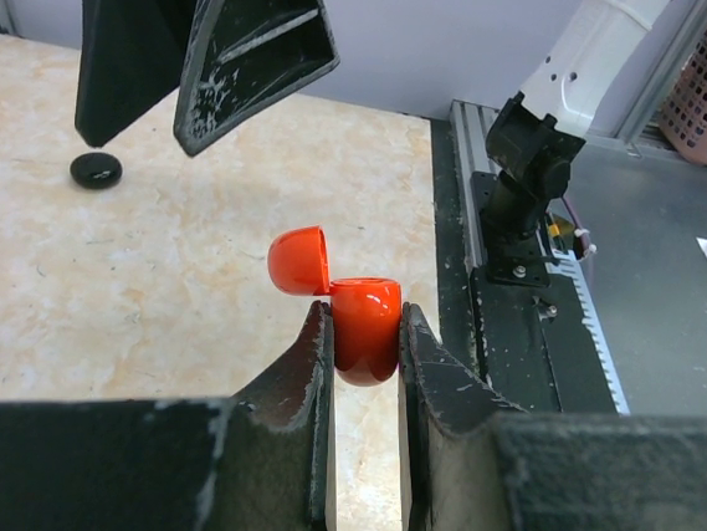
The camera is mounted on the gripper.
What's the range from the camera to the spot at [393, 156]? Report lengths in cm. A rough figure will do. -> 65
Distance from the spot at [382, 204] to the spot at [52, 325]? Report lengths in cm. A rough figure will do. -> 35
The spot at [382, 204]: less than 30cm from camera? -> no
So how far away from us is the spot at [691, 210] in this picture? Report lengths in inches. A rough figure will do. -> 26
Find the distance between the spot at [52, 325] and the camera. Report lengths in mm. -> 396
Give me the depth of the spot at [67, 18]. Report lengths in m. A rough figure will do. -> 0.76
